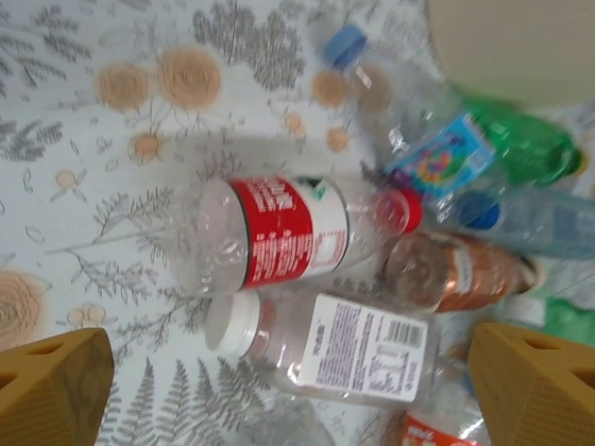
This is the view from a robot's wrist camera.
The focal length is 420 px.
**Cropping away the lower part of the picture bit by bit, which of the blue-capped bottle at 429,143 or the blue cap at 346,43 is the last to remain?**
the blue cap

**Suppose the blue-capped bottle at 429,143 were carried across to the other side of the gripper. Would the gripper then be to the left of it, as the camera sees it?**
no

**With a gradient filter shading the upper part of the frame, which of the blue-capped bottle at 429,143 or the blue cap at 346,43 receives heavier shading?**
the blue cap

